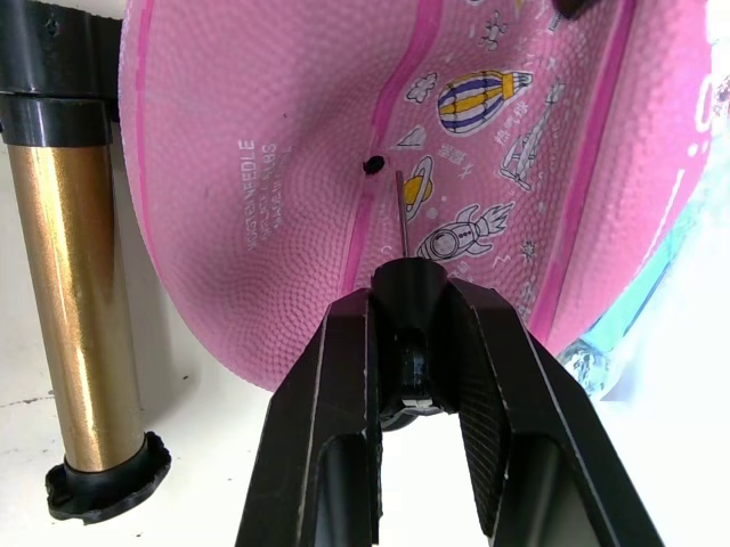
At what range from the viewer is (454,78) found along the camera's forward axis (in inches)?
4.48

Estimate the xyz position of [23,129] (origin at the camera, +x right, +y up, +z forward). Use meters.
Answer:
(-0.081, 0.033, 0.104)

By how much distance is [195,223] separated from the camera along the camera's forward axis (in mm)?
104

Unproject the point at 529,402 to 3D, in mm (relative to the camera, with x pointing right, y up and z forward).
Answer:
(23, -19, 62)

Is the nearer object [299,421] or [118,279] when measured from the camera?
[299,421]

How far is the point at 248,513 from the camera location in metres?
0.054

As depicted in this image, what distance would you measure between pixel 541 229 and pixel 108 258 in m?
0.115

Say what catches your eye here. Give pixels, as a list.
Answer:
- needle (402, 218)

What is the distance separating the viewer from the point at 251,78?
94 mm

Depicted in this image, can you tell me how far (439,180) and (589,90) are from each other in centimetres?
4.4

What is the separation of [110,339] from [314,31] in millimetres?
102

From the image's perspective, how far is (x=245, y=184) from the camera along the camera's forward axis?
108mm

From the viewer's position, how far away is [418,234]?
0.127 metres

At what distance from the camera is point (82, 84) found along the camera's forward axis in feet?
0.346

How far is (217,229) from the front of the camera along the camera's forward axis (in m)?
0.108

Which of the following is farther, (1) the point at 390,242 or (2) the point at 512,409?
(1) the point at 390,242

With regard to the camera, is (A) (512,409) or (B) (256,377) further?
(B) (256,377)
